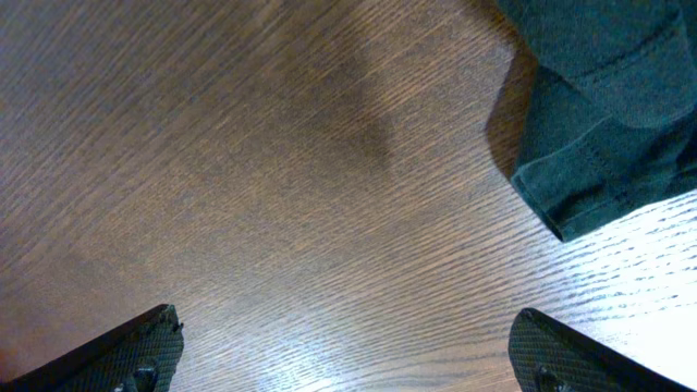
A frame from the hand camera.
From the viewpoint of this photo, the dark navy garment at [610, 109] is 0.099 m away.
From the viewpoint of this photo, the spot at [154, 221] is 0.180 m away.
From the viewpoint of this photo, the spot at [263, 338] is 0.197 m away.
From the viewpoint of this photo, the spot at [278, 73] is 0.138 m away.
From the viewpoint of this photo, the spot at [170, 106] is 0.152 m away.
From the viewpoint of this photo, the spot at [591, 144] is 0.122 m away.
